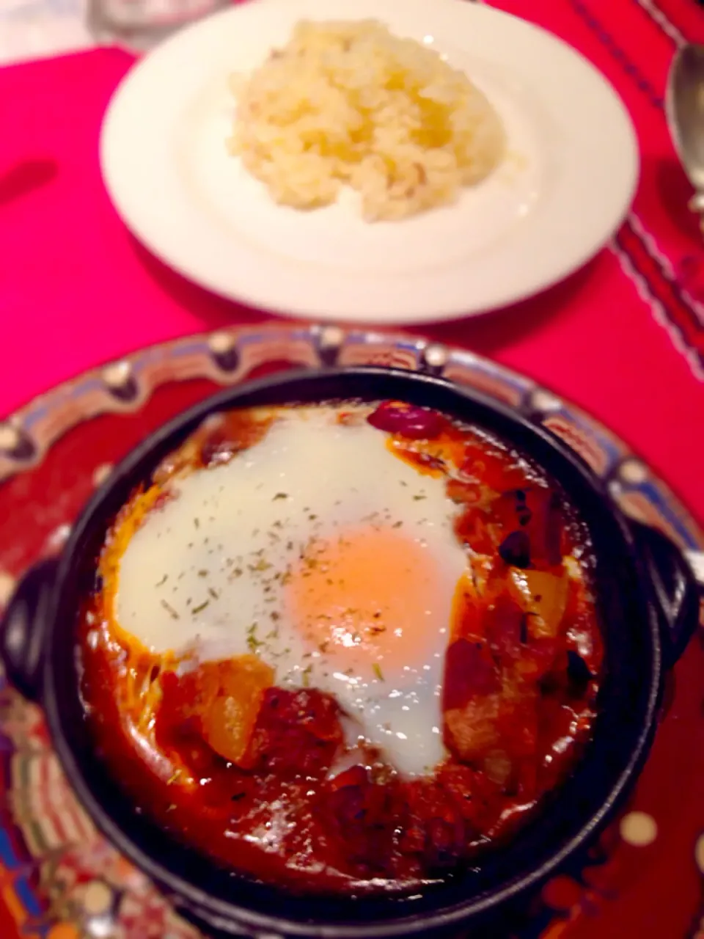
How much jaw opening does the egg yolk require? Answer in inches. 1.7 inches
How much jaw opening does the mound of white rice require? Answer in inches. 4.1 inches
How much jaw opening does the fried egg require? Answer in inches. 3.4 inches
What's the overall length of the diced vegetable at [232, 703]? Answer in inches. 1.0 inches
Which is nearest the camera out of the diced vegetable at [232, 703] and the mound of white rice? The diced vegetable
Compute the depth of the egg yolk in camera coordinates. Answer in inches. 12.3 inches
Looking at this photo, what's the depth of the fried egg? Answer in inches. 12.4 inches
